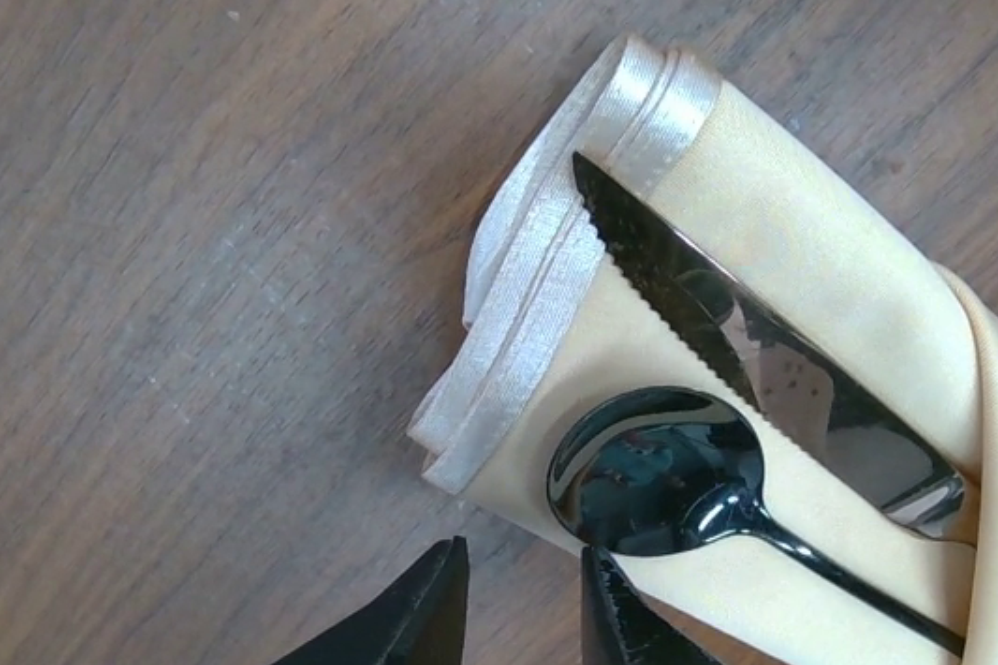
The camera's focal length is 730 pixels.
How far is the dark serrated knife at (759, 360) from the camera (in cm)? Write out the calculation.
Physical size: about 1.6 cm
Opposite edges: (735, 389), (788, 327)
Size in the image = sqrt((788 - 735)^2 + (389 - 327)^2) = 82 px
Depth = focal length * physical size / size in the image = 730 * 1.6 / 82 = 14.2 cm
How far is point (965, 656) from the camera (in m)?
0.173
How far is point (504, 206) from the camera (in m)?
0.136
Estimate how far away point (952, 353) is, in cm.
14.2
